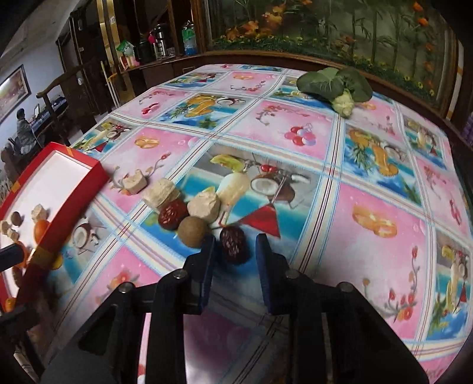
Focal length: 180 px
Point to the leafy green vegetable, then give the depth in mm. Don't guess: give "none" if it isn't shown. (337, 84), 224 mm
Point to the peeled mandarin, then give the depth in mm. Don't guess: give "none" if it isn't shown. none
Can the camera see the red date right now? yes
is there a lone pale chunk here yes
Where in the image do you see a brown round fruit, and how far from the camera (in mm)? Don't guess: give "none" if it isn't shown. (192, 230), 122 mm
